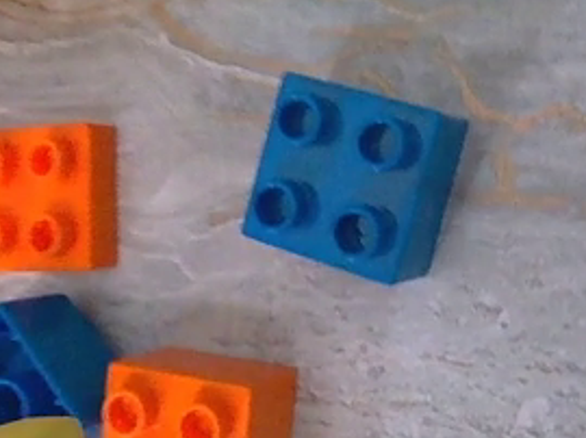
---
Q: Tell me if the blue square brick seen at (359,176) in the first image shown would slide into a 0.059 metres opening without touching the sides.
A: yes
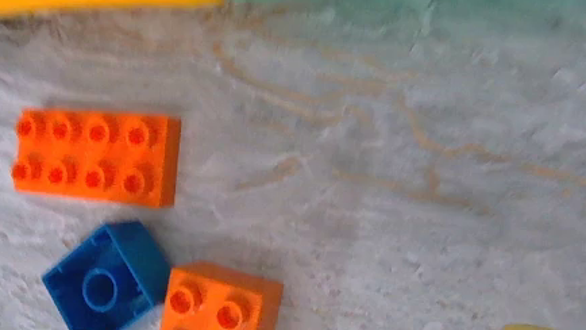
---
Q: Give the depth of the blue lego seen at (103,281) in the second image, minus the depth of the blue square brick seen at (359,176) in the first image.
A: 0.023 metres
